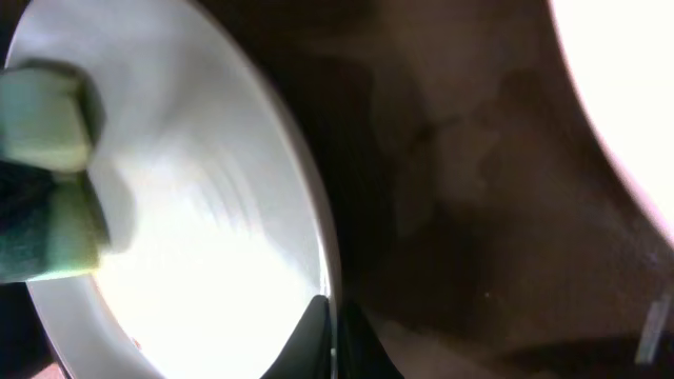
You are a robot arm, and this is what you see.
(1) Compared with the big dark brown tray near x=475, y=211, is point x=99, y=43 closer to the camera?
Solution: No
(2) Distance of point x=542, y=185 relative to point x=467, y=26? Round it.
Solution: About 0.04 metres, straight-line.
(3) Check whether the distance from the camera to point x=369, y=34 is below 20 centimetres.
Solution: Yes
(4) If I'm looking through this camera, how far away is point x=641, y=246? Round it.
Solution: Estimated at 0.07 metres.
